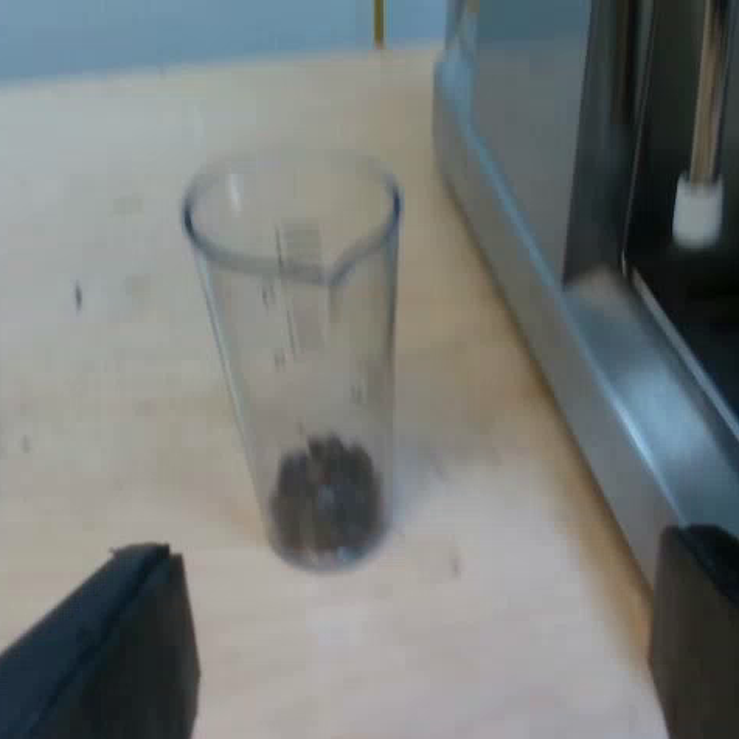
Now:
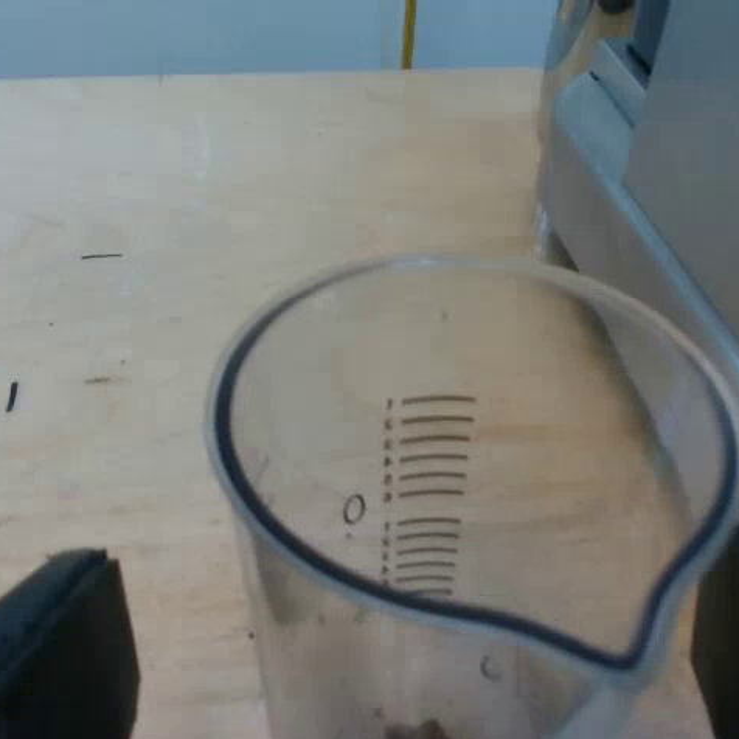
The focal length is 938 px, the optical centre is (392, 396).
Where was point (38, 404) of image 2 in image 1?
[95, 303]
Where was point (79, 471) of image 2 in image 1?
[126, 341]
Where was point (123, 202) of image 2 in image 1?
[142, 176]
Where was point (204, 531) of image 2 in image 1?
[207, 369]
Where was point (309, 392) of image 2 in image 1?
[234, 225]
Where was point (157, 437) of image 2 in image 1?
[174, 319]
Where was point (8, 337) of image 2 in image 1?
[72, 267]
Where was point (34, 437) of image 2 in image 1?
[96, 323]
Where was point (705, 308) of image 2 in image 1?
[508, 206]
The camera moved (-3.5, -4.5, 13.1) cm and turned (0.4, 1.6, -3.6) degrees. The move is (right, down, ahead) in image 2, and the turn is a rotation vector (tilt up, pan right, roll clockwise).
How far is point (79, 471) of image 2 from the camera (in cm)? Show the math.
Same point in image 1: (126, 341)
Lens distortion: small
With the camera's turn undone = (126, 341) rotated by (-0.4, -1.6, 3.6) degrees = (101, 330)
Disparity in y = 330 − 471 = -141 px
Pixels from centre = 330 − 396 = -66 px
Depth = (focal length × move down − pixels from centre × move ahead) ÷ disparity = (938 × (-4.5) − (-66) × 13.1) ÷ (-141) = (-4221 − (-864.6)) ÷ (-141) = -3356.4 ÷ (-141) = 23.8 cm
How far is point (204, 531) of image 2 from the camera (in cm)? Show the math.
Same point in image 1: (207, 369)
Lens distortion: small
With the camera's turn undone = (207, 369) rotated by (-0.4, -1.6, 3.6) degrees = (182, 363)
Disparity in y = 363 − 531 = -168 px
Pixels from centre = 363 − 396 = -33 px
Depth = (focal length × move down − pixels from centre × move ahead) ÷ disparity = (938 × (-4.5) − (-33) × 13.1) ÷ (-168) = (-4221 − (-432.3)) ÷ (-168) = -3788.7 ÷ (-168) = 22.6 cm
